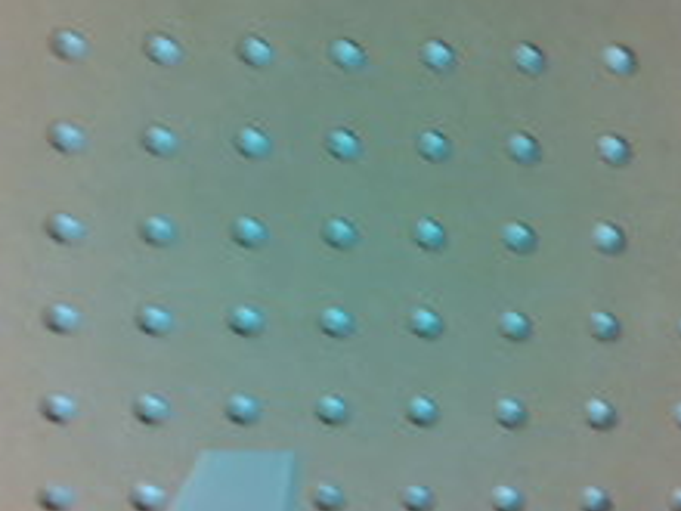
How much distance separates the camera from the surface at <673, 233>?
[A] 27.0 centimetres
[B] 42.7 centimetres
[A]

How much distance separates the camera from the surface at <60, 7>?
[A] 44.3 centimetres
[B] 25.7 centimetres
[B]

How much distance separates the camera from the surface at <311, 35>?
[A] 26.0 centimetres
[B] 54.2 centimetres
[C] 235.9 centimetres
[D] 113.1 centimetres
[A]

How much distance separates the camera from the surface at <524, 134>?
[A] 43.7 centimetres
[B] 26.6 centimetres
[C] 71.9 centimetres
[B]

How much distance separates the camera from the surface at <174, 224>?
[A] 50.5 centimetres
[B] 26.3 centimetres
[B]

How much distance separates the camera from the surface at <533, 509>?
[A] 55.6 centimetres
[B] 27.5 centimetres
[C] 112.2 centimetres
[B]

